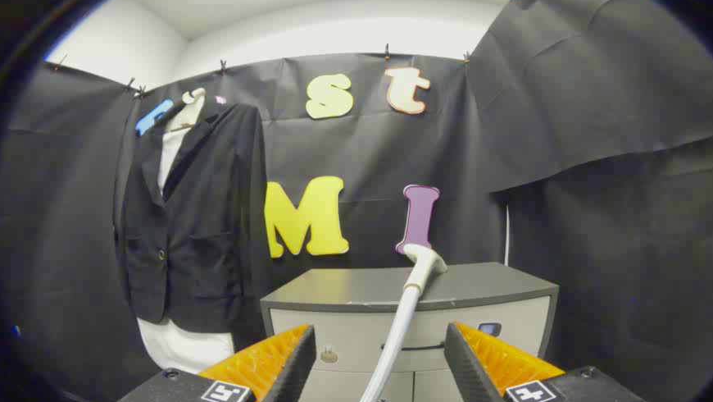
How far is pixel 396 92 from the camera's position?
1.02 meters

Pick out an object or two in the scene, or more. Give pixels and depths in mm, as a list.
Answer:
- white shirt (181, 348): 400 mm
- black jacket (193, 212): 501 mm
- grey cabinet (484, 286): 412 mm

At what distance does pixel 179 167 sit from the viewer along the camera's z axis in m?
0.52

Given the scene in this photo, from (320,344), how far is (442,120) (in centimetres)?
102.2

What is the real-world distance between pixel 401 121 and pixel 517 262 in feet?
2.54

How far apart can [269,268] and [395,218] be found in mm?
582

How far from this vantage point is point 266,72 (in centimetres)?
103.9

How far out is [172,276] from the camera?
0.46 meters

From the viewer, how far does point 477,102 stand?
965 millimetres

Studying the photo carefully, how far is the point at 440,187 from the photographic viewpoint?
1029mm

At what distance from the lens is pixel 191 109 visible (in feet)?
1.93

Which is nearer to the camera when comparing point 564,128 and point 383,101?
point 564,128

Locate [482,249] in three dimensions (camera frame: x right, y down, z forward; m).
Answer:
(0.491, 0.214, 0.937)

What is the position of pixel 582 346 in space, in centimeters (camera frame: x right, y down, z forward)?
(55.6, 40.5, 36.5)

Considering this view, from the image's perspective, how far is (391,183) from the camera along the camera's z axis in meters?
1.00

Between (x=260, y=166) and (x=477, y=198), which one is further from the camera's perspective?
(x=477, y=198)

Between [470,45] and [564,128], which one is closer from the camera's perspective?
[564,128]

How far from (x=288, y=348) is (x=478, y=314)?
35.8 centimetres
